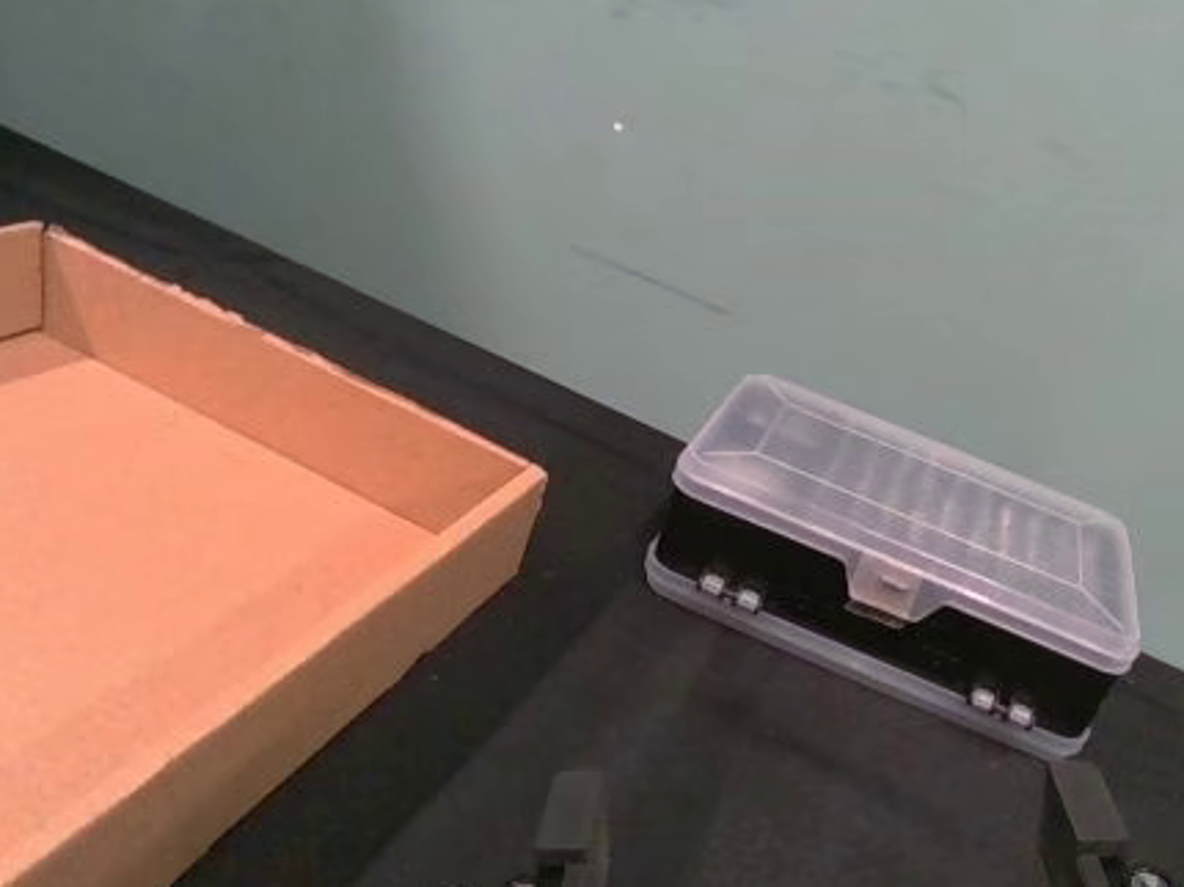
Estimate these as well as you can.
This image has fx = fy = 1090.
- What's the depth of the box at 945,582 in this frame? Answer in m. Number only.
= 0.336
